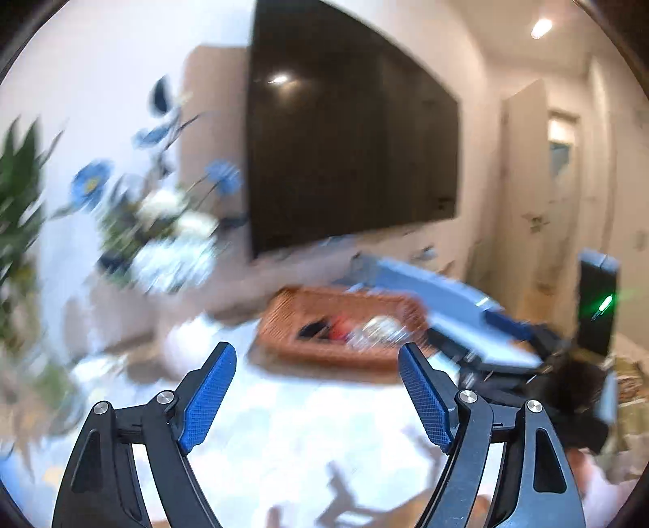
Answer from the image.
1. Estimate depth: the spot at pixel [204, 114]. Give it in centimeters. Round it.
Estimated at 33 centimeters.
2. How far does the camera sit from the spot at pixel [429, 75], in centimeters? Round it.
Maybe 58 centimeters.
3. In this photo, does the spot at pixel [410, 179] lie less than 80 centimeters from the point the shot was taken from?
Yes.
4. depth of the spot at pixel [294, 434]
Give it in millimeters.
277 millimeters.
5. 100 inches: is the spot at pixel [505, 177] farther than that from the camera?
No.
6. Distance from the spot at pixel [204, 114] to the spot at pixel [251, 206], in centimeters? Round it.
Estimated: 20 centimeters.
